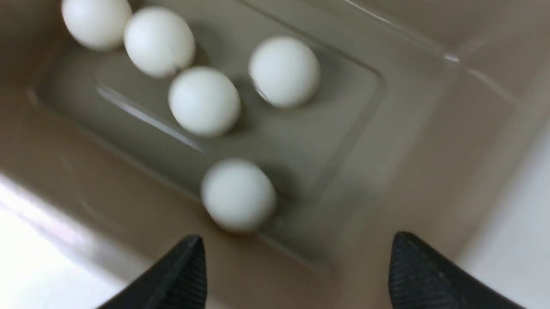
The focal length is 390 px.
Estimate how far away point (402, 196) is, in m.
0.21
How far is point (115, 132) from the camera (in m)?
0.25
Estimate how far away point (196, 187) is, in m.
0.25
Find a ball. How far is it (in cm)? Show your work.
Position in the image: (159, 41)
Edges: (130, 57), (187, 24)
Size in the image = √((187 - 130)² + (57 - 24)²) = 66 px
Physical size ≈ 3.8 cm
Distance from the camera = focal length × physical size / size in the image = 390 × 3.8 / 66 = 22.5 cm
